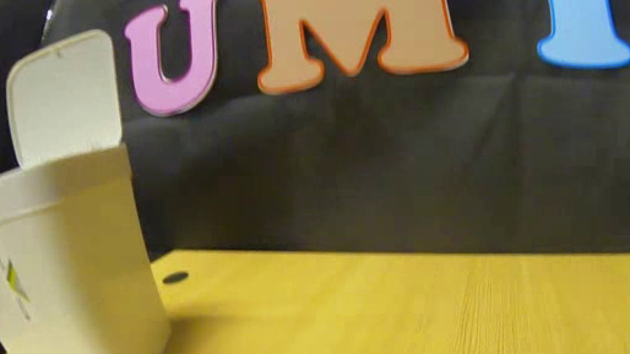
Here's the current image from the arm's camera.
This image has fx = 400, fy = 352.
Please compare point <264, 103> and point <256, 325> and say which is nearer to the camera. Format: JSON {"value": "point <256, 325>"}
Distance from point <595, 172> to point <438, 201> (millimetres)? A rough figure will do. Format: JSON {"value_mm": 266}
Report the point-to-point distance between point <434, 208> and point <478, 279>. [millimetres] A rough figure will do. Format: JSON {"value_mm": 168}
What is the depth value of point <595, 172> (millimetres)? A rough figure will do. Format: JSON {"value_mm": 532}
